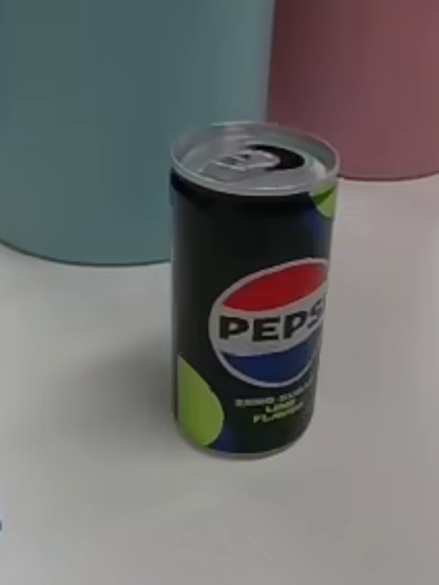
**how about the can located at (252, 285), is it farther than 18 inches from the camera
Options: Yes | No**
No

**Note to self: check how much farther point (5, 180) is from the camera than point (312, 408).
Options: 11.5 inches | 3.5 inches | 6.3 inches | 1.9 inches**
3.5 inches

**depth of point (320, 450)
Options: 11.2 inches | 5.6 inches**
11.2 inches

**Quick one: depth of point (122, 104)?
Options: 24.7 inches | 80.6 inches | 13.7 inches | 44.6 inches**
13.7 inches

